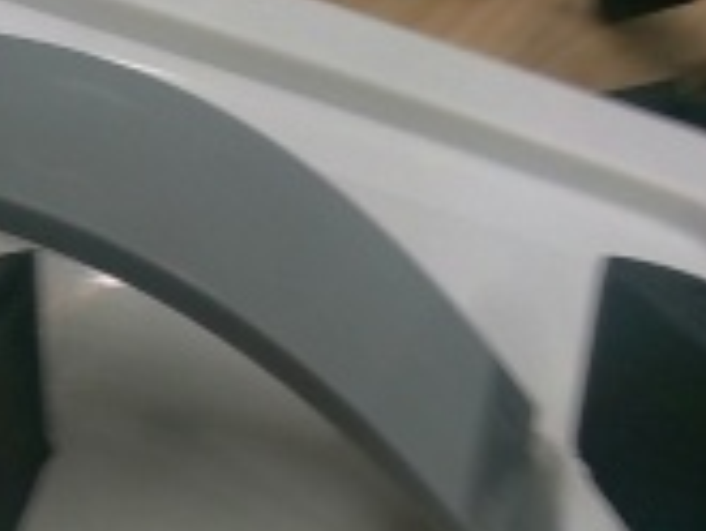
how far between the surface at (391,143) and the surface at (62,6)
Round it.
6cm
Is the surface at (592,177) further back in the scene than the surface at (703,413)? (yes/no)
yes
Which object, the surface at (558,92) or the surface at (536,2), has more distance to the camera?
the surface at (536,2)
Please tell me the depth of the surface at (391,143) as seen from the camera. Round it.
15cm
